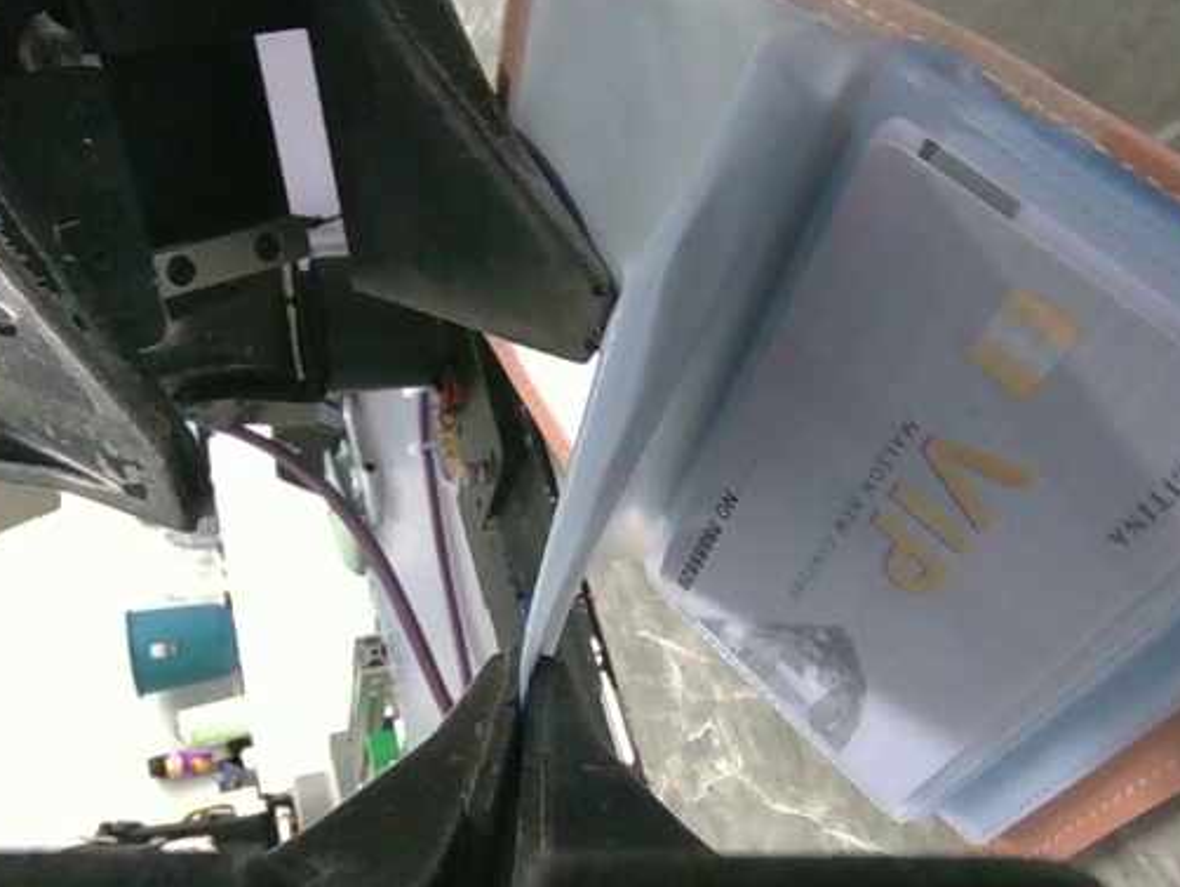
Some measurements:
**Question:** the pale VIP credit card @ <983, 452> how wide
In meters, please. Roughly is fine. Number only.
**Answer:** 0.06

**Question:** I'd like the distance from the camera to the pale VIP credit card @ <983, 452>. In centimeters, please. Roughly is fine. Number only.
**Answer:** 12

